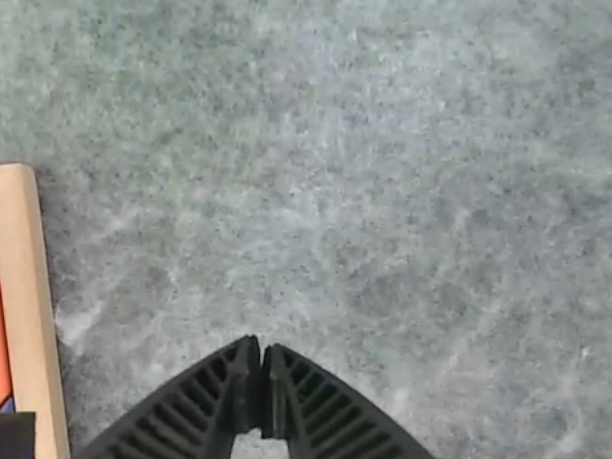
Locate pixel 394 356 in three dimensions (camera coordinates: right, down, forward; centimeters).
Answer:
(2.5, 3.6, 16.9)

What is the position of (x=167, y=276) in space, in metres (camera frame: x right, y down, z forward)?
(-0.039, 0.013, 0.170)

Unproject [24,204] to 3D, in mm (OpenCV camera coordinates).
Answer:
(-76, -7, 163)

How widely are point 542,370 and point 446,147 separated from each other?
2.74 inches

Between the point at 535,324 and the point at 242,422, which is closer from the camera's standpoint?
the point at 242,422

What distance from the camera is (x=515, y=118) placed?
176 millimetres

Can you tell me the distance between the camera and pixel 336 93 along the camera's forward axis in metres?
0.176

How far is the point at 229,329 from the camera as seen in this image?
0.557 feet

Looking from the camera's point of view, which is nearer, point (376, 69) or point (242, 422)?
point (242, 422)

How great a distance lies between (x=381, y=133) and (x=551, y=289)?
0.067m

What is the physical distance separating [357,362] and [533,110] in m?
0.089

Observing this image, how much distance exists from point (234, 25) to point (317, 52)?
25mm

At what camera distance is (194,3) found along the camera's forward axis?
17.7 cm

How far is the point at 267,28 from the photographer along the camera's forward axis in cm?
17.7

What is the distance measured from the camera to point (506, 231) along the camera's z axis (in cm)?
17.3

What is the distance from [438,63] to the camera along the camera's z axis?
17.7cm

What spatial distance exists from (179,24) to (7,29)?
49 mm

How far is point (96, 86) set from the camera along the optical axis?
175 mm

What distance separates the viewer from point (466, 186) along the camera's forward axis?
0.572 ft

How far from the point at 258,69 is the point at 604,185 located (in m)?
0.106

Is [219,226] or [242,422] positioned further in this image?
[219,226]
